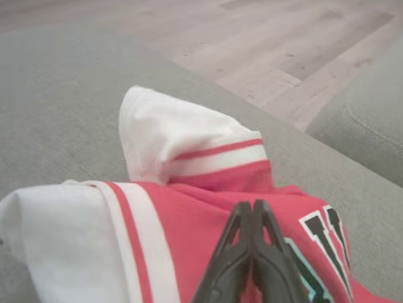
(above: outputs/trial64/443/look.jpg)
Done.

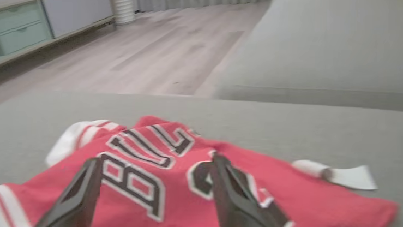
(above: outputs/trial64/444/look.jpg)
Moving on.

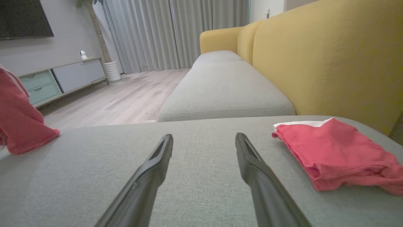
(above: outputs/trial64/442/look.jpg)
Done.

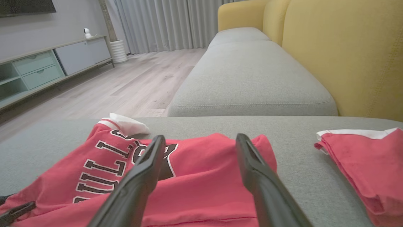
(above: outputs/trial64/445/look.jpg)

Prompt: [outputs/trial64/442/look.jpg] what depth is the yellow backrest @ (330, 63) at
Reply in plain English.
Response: From the lens, the yellow backrest @ (330, 63) is about 43.9 centimeters away.

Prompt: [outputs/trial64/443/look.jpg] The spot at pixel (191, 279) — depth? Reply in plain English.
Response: The camera is separated from the spot at pixel (191, 279) by 10.1 centimeters.

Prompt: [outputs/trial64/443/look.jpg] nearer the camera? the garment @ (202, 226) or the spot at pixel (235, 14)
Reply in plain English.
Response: Between the garment @ (202, 226) and the spot at pixel (235, 14), the one more in the foreground is the garment @ (202, 226).

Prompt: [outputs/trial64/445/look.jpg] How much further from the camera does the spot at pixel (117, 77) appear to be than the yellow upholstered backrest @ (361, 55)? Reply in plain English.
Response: Subtracting the depth of the yellow upholstered backrest @ (361, 55) from that of the spot at pixel (117, 77) gives 185.1 centimeters.

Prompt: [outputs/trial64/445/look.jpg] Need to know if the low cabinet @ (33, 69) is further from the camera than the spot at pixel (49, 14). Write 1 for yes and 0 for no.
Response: 0

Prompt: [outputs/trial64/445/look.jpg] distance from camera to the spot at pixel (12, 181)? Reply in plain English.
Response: The spot at pixel (12, 181) is at a depth of 29.4 centimeters.

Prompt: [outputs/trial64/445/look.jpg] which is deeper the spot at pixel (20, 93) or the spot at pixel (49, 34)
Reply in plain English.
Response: Of the two, the spot at pixel (20, 93) and the spot at pixel (49, 34), the farther is the spot at pixel (49, 34).

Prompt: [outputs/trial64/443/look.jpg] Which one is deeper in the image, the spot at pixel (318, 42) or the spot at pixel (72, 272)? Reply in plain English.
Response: Looking at the spot at pixel (72, 272) and the spot at pixel (318, 42), the one further back is the spot at pixel (318, 42).

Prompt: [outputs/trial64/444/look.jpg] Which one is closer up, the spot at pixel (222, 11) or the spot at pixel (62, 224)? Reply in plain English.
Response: In the depth comparison of the spot at pixel (222, 11) and the spot at pixel (62, 224), the closer one is the spot at pixel (62, 224).

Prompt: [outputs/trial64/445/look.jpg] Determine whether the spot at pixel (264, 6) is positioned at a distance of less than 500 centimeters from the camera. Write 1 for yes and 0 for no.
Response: 1

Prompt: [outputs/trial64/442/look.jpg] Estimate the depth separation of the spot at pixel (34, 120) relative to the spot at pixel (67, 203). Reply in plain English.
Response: The distance from the camera to the spot at pixel (34, 120) exceeds that to the spot at pixel (67, 203) by 19.1 centimeters.

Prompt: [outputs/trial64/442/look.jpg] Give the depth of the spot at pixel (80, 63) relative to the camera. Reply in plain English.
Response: The camera is separated from the spot at pixel (80, 63) by 219.1 centimeters.

